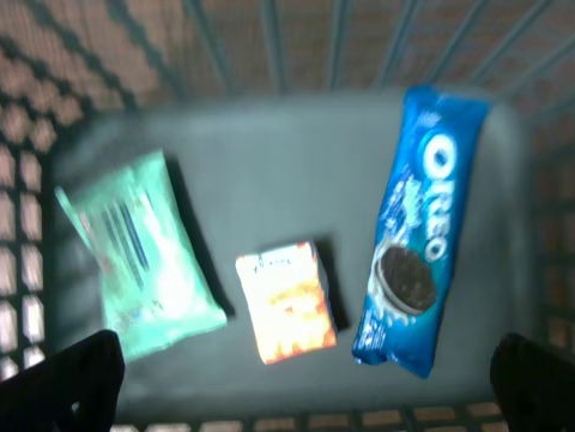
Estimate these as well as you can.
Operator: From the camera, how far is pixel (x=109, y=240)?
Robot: Pixel (x=109, y=240) sits about 10.9in away.
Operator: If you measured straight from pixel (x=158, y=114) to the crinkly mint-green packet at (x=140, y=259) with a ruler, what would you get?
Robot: Straight line: 4.3in.
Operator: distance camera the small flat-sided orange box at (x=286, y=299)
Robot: Close to 10.3in.
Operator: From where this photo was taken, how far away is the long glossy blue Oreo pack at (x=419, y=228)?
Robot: About 10.7in from the camera.
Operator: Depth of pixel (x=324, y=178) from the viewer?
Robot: Roughly 11.5in from the viewpoint.
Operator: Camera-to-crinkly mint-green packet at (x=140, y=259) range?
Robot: I'd say 10.8in.
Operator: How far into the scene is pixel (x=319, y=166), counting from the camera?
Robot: Roughly 11.5in.
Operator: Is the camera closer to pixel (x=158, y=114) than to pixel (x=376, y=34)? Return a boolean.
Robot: False
